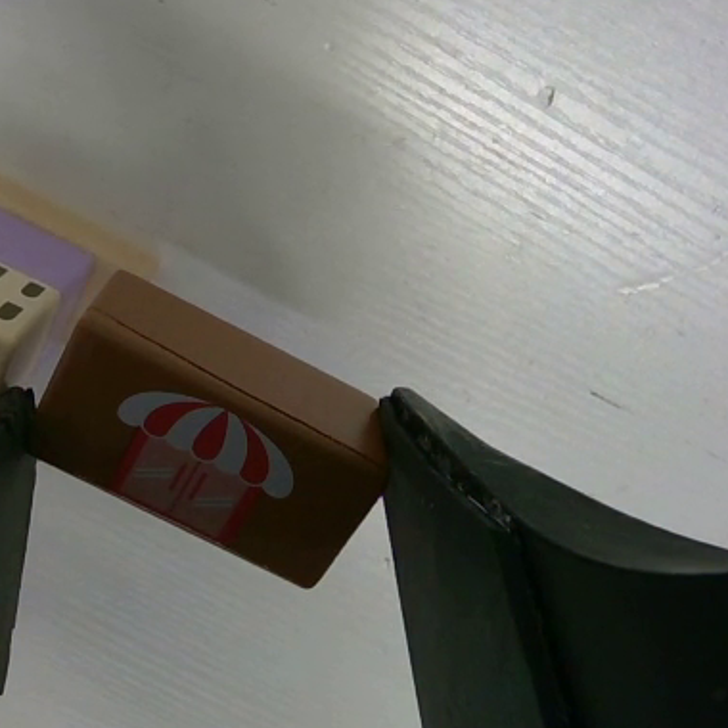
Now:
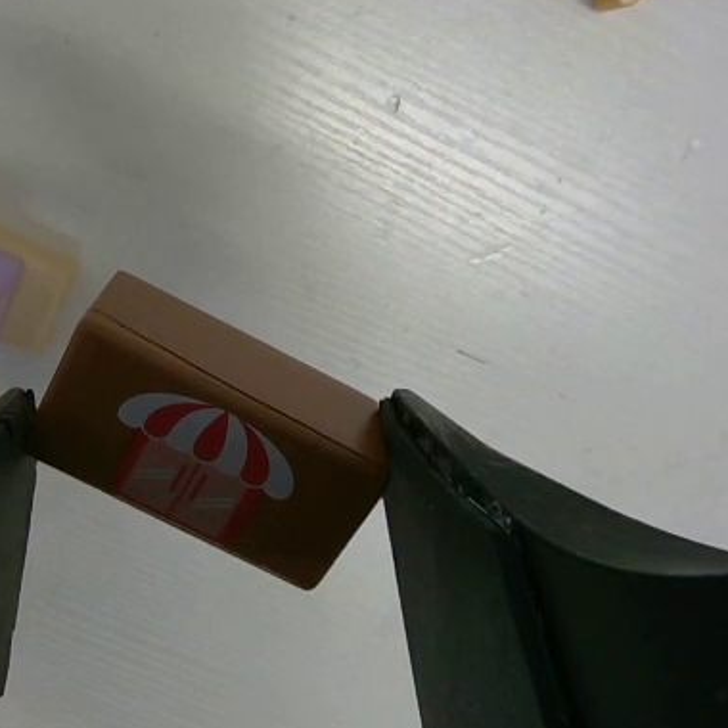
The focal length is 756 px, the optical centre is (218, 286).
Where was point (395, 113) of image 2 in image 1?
[547, 109]
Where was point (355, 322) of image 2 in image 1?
[471, 350]
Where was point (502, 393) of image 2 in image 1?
[639, 445]
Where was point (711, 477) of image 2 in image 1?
out of view
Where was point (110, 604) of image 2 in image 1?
[165, 629]
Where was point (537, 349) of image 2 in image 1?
[688, 398]
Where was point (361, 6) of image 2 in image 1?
out of view
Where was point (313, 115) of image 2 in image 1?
[445, 105]
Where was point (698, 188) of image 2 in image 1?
out of view
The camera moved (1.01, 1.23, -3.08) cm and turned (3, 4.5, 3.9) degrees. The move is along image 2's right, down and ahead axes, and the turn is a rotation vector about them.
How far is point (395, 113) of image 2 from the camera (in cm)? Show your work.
Same point in image 1: (547, 109)
Lens distortion: small
Without the rotation = (547, 109) rotated by (-3, -4.5, -3.9) degrees = (465, 136)
Shift in x = 465 - 395 = 70 px
Pixels from centre = 465 - 218 = 247 px
Depth = (focal length · move right - pixels from centre · move ahead) / shift = (756 · 1.01 - 247 · (-3.08)) / 70 = (763.56 - (-760.76)) / 70 = 1524.32 / 70 = 21.8 cm
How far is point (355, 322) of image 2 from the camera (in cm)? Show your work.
Same point in image 1: (471, 350)
Lens distortion: small
Without the rotation = (471, 350) rotated by (-3, -4.5, -3.9) degrees = (413, 373)
Shift in x = 413 - 355 = 58 px
Pixels from centre = 413 - 218 = 195 px
Depth = (focal length · move right - pixels from centre · move ahead) / shift = (756 · 1.01 - 195 · (-3.08)) / 58 = (763.56 - (-600.6)) / 58 = 1364.16 / 58 = 23.5 cm
